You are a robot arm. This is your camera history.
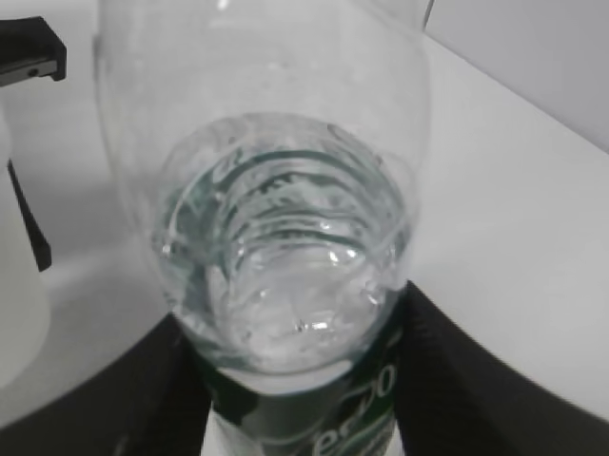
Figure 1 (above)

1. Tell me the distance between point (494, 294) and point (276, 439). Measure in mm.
206
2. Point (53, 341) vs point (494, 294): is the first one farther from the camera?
no
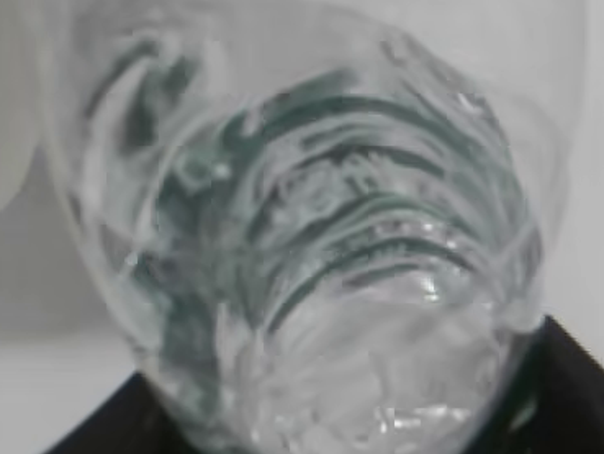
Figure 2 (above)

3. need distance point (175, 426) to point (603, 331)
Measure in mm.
223
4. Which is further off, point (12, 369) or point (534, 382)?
point (12, 369)
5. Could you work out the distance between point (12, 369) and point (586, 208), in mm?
220
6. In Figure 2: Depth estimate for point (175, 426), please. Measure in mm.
96
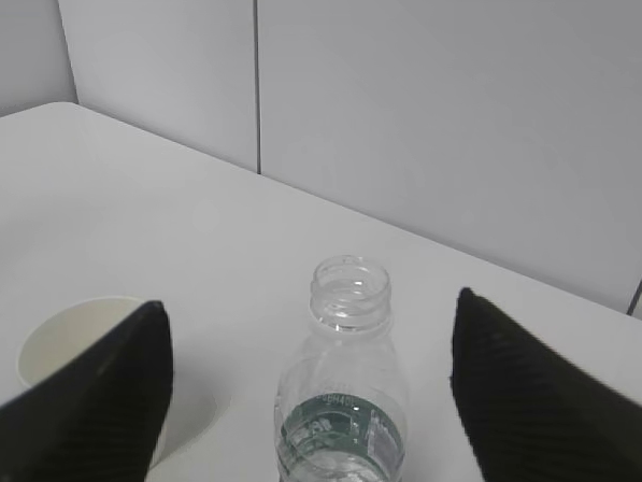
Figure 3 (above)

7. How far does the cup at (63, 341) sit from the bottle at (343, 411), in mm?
178
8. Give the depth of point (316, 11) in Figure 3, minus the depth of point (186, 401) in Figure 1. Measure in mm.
413
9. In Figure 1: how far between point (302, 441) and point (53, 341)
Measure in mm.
167
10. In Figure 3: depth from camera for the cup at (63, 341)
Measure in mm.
302
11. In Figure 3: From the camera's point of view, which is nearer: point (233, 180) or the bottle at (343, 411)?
bottle at (343, 411)
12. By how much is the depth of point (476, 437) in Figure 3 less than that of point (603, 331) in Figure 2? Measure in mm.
173
